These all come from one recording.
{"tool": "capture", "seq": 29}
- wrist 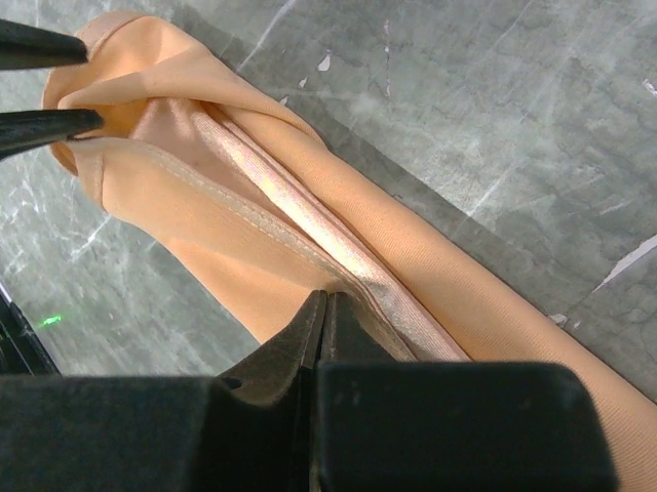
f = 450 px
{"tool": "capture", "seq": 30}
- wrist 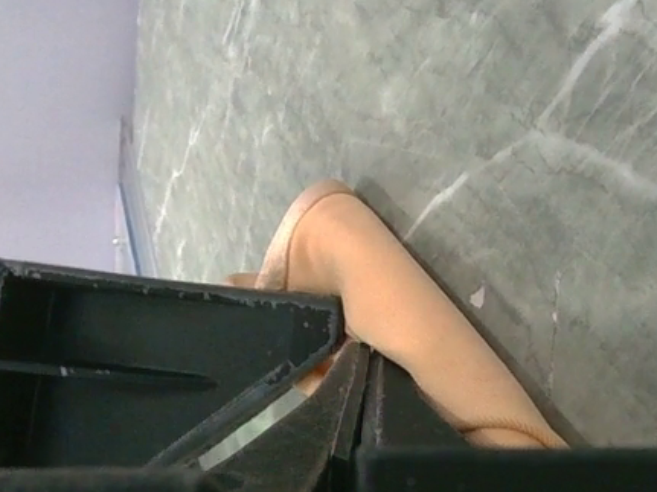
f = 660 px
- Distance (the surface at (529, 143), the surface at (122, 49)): 49 centimetres.
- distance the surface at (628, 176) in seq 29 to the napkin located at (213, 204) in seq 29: 12 centimetres.
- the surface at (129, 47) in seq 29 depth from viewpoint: 16 centimetres.
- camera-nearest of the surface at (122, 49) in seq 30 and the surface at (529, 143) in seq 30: The surface at (529, 143) in seq 30.
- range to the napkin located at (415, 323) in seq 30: 13 centimetres.
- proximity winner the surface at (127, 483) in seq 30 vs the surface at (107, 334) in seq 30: The surface at (127, 483) in seq 30.
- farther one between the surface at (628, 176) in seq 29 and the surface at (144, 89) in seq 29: The surface at (144, 89) in seq 29.
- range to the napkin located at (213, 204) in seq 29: 15 centimetres.
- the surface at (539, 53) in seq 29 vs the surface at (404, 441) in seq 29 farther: The surface at (539, 53) in seq 29.
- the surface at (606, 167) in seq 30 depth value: 10 centimetres.
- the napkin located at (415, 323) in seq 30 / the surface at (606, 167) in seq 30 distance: 5 centimetres.
